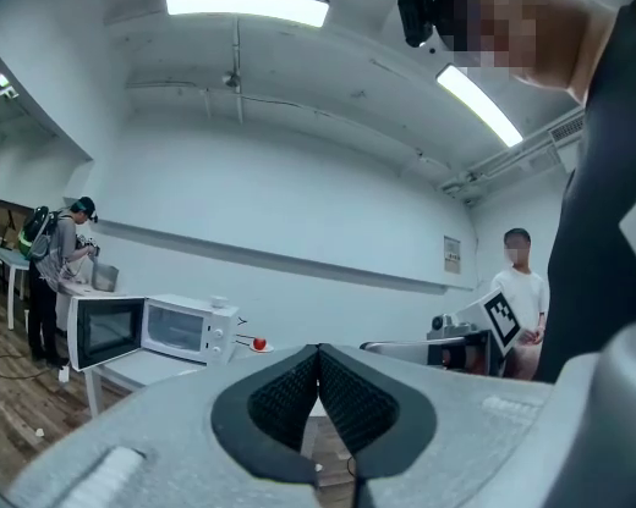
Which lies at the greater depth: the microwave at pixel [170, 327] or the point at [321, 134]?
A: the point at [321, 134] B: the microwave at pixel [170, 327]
A
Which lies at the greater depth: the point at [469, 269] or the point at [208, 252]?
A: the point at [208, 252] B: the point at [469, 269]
B
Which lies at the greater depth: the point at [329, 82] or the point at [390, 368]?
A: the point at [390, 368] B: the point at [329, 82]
B
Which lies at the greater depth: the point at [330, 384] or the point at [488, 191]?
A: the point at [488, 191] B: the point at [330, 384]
A
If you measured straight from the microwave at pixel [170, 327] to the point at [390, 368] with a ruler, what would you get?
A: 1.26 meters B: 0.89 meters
A
